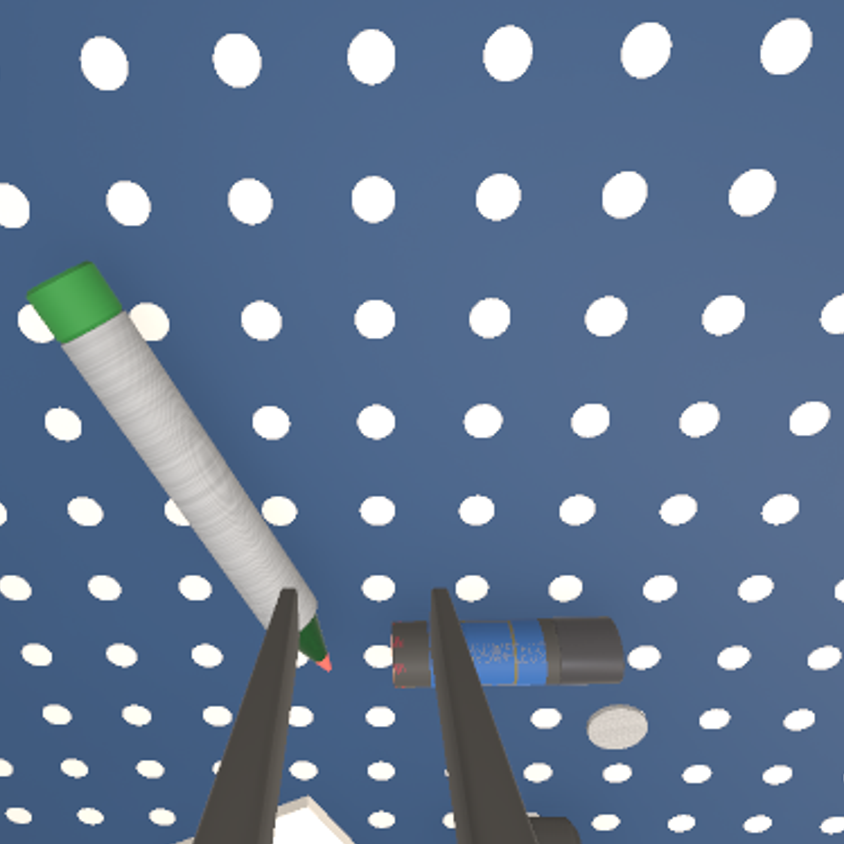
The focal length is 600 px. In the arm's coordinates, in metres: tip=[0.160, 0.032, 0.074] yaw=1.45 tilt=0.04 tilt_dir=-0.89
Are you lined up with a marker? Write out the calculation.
Marker: pixel (172, 443)
Spot straight below the gripper: (368, 478)
Offset right in the image: about -0.047 m
Offset up in the image: about 0.019 m
Image right, in the arm's axes = (cos(yaw), sin(yaw)) = (cos(1.45), sin(1.45)) = (0.121, 0.993)
Image up, in the arm's axes = (-sin(yaw), cos(yaw)) = (-0.993, 0.121)
Move = offset right * image right + offset up * image up = -0.047 * (0.121, 0.993) + 0.019 * (-0.993, 0.121) = (-0.025, -0.044) m
Target = tip + move = (0.160, 0.032) + (-0.025, -0.044) = (0.135, -0.012) m
Length of the move = sqrt((-0.025)^2 + (-0.044)^2) = 0.051 m
Lined up (within 0.02 m)? 0.051 >= 0.02, so no
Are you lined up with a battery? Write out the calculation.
Battery: pixel (517, 651)
Spot straight below the gripper: (368, 478)
Offset right in the image: about 0.043 m
Offset up in the image: about -0.047 m
Image right, in the arm's axes = (cos(yaw), sin(yaw)) = (cos(1.45), sin(1.45)) = (0.121, 0.993)
Image up, in the arm's axes = (-sin(yaw), cos(yaw)) = (-0.993, 0.121)
Move = offset right * image right + offset up * image up = 0.043 * (0.121, 0.993) + (-0.047) * (-0.993, 0.121) = (0.052, 0.037) m
Target = tip + move = (0.160, 0.032) + (0.052, 0.037) = (0.212, 0.069) m
Length of the move = sqrt(0.052^2 + 0.037^2) = 0.064 m
Lined up (within 0.02 m)? 0.064 >= 0.02, so no
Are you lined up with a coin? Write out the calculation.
Coin: pixel (617, 727)
Spot straight below the gripper: (368, 478)
Offset right in the image: about 0.083 m
Offset up in the image: about -0.095 m
Image right, in the arm's axes = (cos(yaw), sin(yaw)) = (cos(1.45), sin(1.45)) = (0.121, 0.993)
Image up, in the arm's axes = (-sin(yaw), cos(yaw)) = (-0.993, 0.121)
Move = offset right * image right + offset up * image up = 0.083 * (0.121, 0.993) + (-0.095) * (-0.993, 0.121) = (0.104, 0.071) m
Target = tip + move = (0.160, 0.032) + (0.104, 0.071) = (0.264, 0.103) m
Length of the move = sqrt(0.104^2 + 0.071^2) = 0.126 m
Lined up (within 0.02 m)? 0.126 >= 0.02, so no
